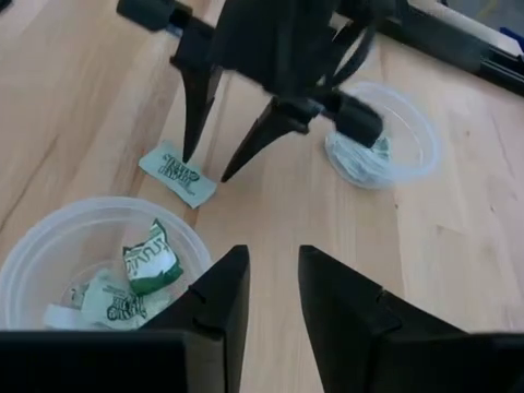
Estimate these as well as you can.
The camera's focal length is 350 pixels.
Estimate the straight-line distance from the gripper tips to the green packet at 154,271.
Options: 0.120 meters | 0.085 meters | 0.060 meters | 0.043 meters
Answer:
0.120 meters
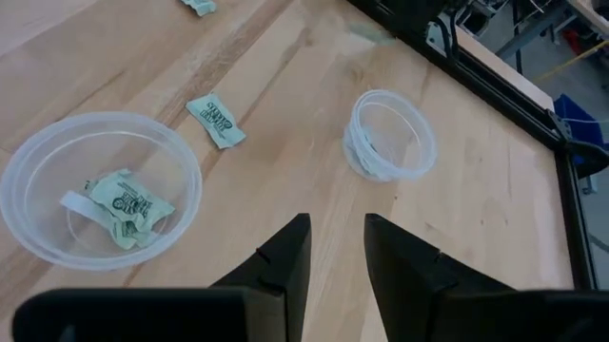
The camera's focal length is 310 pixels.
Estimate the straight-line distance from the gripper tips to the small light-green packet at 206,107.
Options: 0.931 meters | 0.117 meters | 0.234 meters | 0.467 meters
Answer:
0.234 meters
